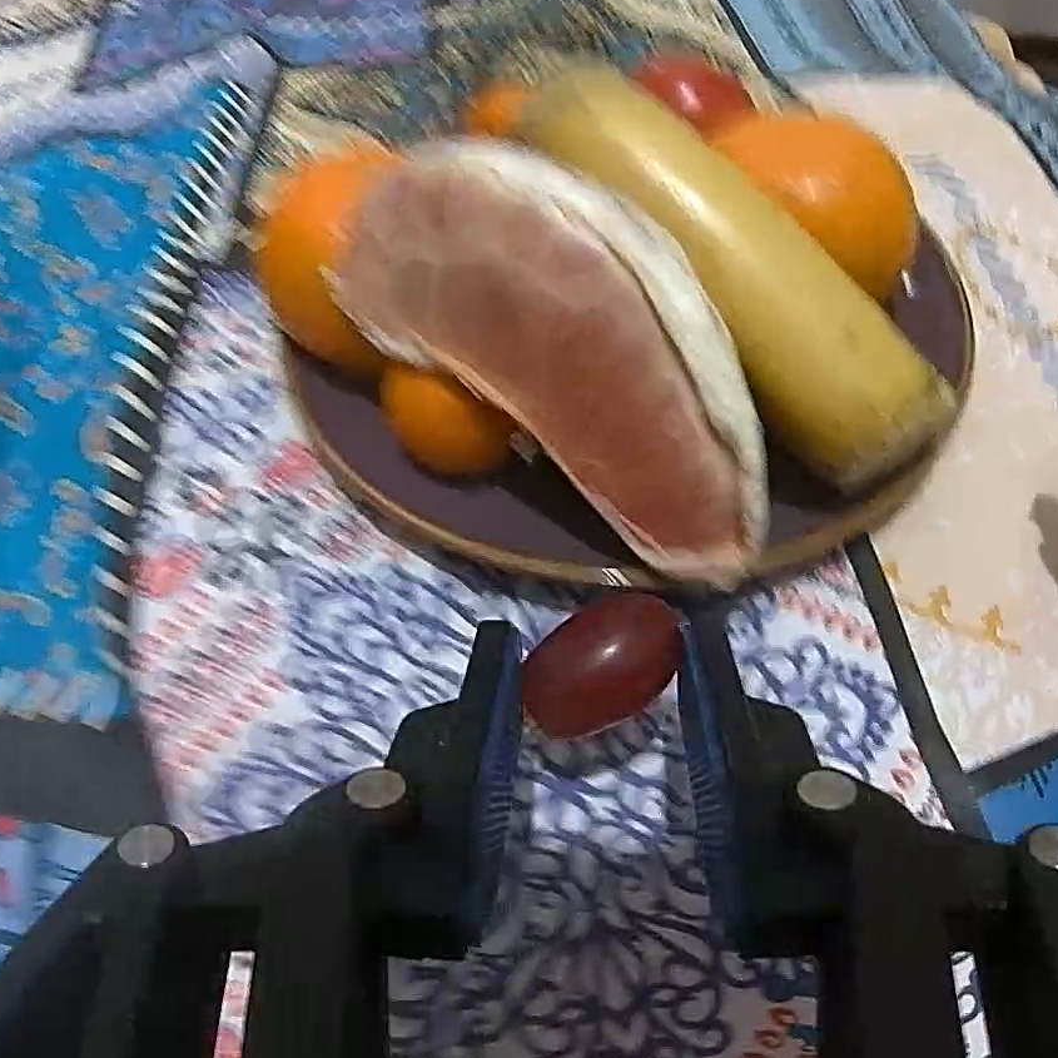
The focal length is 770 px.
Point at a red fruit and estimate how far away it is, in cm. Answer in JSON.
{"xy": [619, 649], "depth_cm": 11.9}
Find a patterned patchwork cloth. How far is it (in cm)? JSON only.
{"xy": [0, 565], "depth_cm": 15.5}
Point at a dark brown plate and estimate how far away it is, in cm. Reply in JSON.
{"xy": [522, 518], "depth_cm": 16.4}
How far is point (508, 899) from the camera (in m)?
0.125
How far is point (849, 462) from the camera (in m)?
0.145
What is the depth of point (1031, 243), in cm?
25.1
